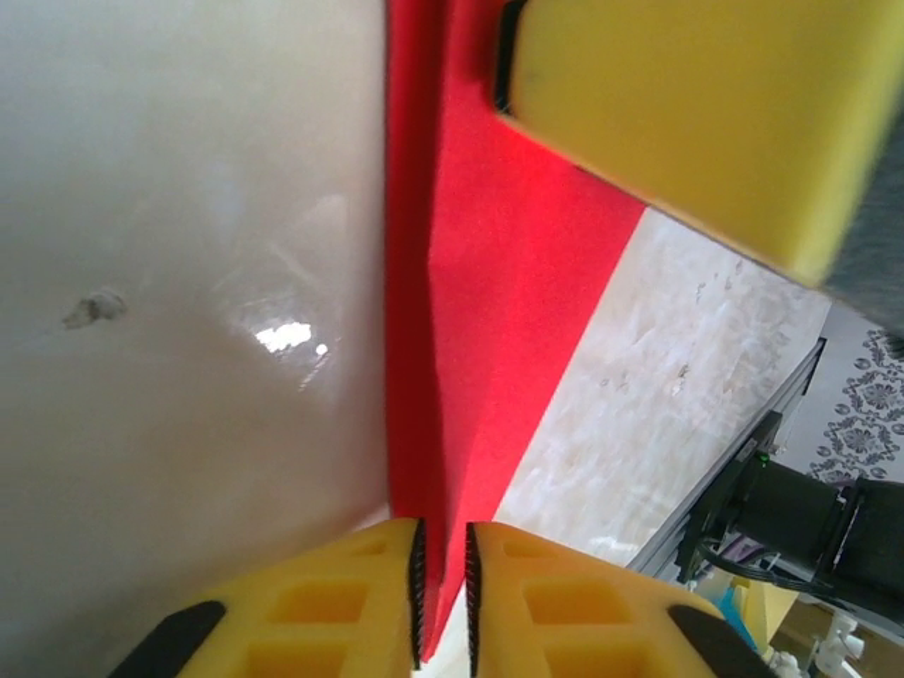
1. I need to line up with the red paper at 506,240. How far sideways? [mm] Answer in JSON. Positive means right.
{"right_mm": 10}
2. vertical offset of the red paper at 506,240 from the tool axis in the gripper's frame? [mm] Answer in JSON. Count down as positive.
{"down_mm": -46}
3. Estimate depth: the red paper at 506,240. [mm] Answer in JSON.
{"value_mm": 95}
